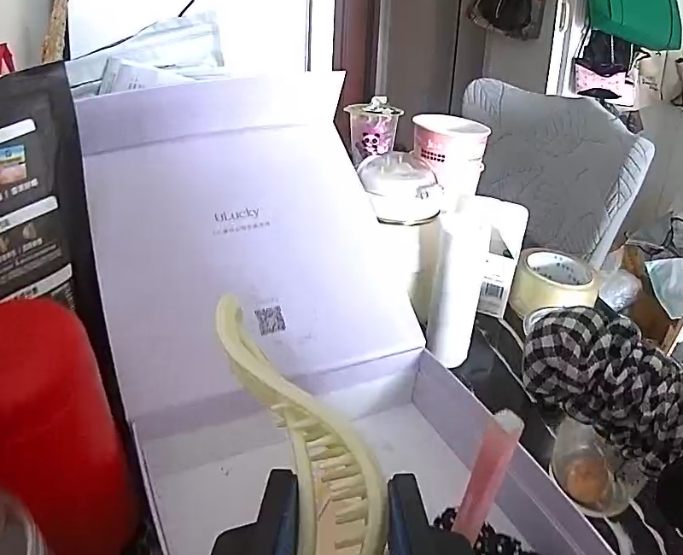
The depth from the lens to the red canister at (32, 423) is 20cm.
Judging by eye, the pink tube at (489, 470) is 23cm from the camera.
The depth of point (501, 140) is 88cm.
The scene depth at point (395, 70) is 355cm.
